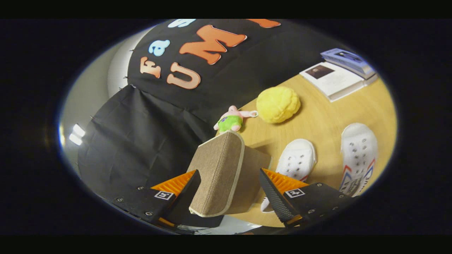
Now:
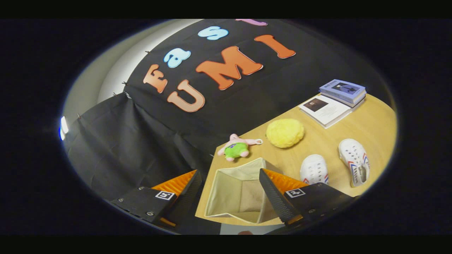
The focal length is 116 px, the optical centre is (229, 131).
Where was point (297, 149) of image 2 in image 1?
[289, 125]
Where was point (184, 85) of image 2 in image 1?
[176, 67]
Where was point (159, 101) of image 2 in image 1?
[160, 84]
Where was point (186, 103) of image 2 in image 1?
[184, 81]
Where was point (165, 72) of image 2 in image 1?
[155, 60]
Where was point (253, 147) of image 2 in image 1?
[248, 120]
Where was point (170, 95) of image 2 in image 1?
[168, 78]
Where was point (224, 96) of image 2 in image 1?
[217, 70]
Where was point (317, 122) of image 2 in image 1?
[320, 92]
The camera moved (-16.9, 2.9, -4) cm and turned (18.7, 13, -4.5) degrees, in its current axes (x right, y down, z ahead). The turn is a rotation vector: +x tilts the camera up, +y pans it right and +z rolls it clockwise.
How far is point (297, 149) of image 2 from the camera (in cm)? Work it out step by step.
In image 1: (289, 125)
Lens distortion: too large to triangulate
Estimated depth ≈ 41.3 cm
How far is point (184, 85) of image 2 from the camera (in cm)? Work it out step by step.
In image 1: (176, 67)
Lens distortion: too large to triangulate
Estimated depth ≈ 72.8 cm
